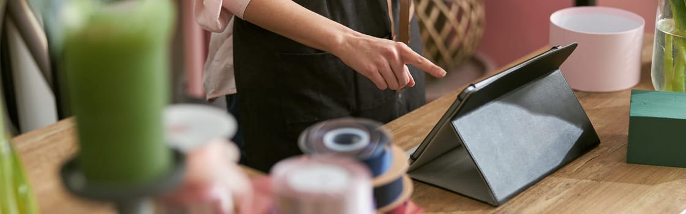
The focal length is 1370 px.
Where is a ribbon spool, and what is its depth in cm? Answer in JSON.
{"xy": [350, 142], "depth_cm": 136.1}
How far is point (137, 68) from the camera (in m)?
1.154
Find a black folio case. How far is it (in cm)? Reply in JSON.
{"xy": [507, 132], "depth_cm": 171.9}
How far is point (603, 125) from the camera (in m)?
1.923
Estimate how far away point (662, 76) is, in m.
1.954
